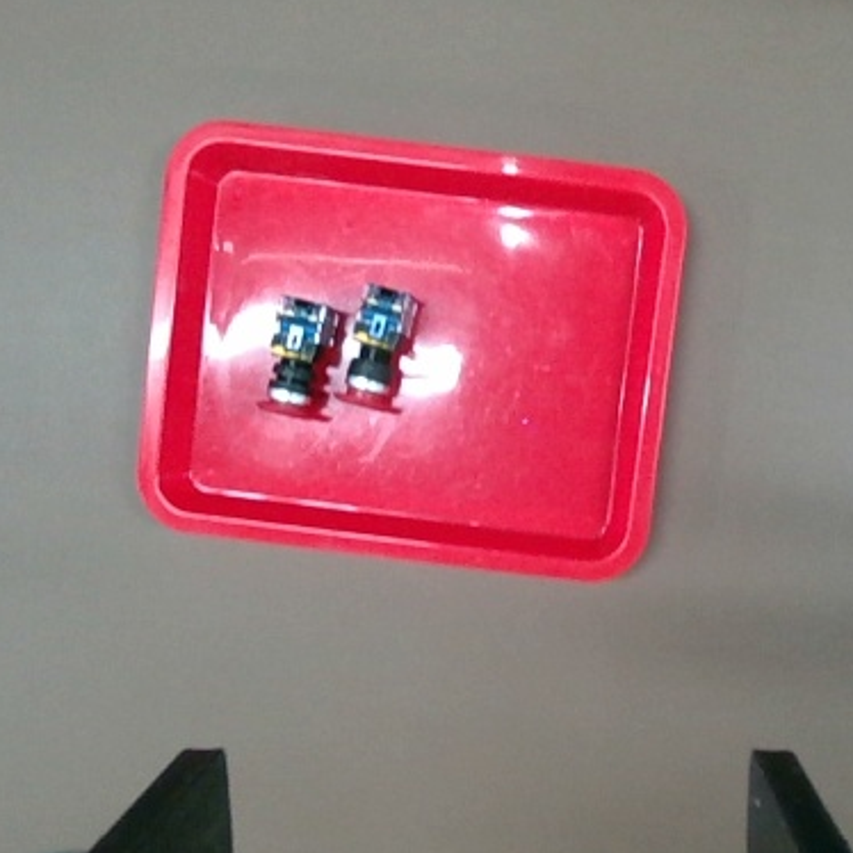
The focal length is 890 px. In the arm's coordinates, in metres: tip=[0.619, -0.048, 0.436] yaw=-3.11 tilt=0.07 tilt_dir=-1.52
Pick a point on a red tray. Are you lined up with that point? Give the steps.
Red tray: pixel (416, 530)
Spot straight below the gripper: (532, 554)
Gap right in the picture ≈ -0.078 m
Gap up in the picture ≈ 0.015 m
Picture right, in the arm's axes = (cos(yaw), sin(yaw)) = (cos(-3.11), sin(-3.11)) = (-1.000, -0.032)
Picture up, in the arm's axes = (-sin(yaw), cos(yaw)) = (0.032, -1.000)
Move = gap right × picture right + gap up × picture up = -0.078 × (-1.000, -0.032) + 0.015 × (0.032, -1.000) = (0.078, -0.013) m
Target = tip + move = (0.619, -0.048) + (0.078, -0.013) = (0.697, -0.061) m
Distance to move = √(0.078² + (-0.013)²) = 0.079 m
Lined up (within 0.02 m)? 0.079 ≥ 0.02, so no
